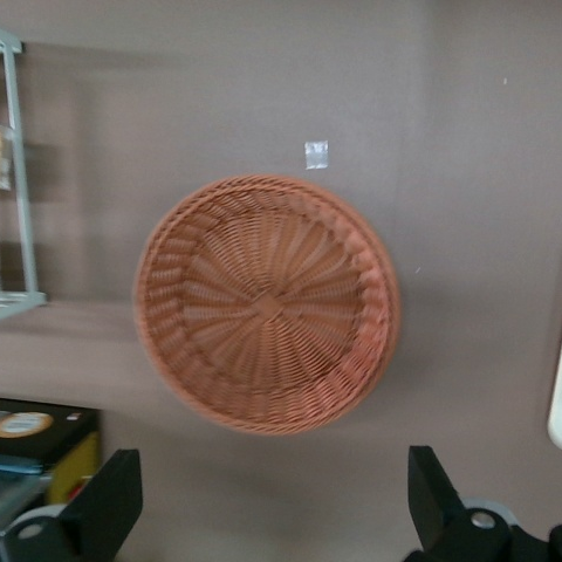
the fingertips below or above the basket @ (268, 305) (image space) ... below
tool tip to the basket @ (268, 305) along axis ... 37.4 centimetres
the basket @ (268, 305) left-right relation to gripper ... left
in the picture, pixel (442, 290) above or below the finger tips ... above
